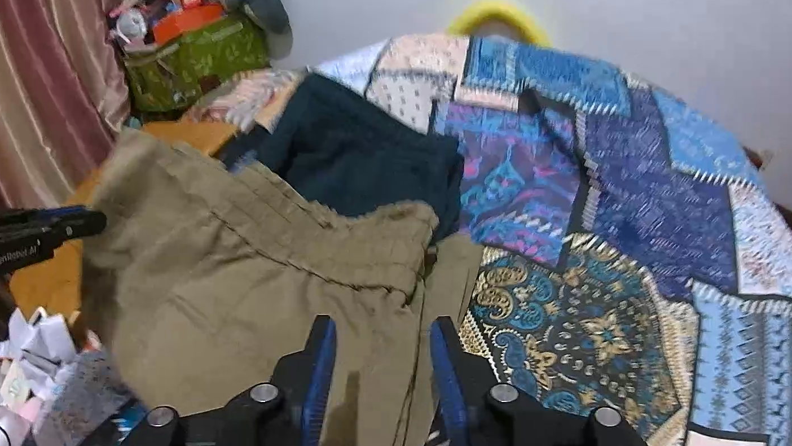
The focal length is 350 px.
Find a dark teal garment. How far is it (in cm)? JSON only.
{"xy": [357, 157], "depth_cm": 30.4}
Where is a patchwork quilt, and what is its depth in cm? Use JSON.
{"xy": [645, 219], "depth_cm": 28.8}
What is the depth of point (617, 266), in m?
0.208
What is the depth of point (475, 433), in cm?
6.7
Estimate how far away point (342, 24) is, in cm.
119.4
